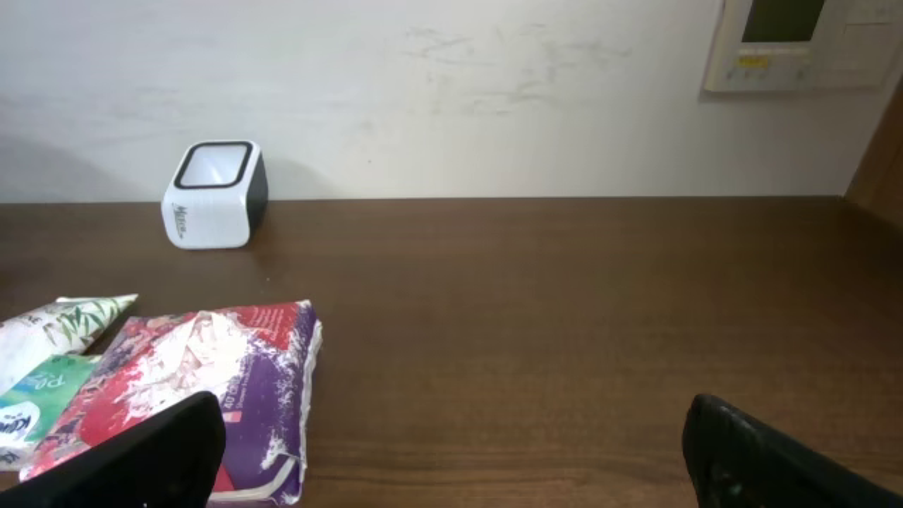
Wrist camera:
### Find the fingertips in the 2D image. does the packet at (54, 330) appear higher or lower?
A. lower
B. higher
B

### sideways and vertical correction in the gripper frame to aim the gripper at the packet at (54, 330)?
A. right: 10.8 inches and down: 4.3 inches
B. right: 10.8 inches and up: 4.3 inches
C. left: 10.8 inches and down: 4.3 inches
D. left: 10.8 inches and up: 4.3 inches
C

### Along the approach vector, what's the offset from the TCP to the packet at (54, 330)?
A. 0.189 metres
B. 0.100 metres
A

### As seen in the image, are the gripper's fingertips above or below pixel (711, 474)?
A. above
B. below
A

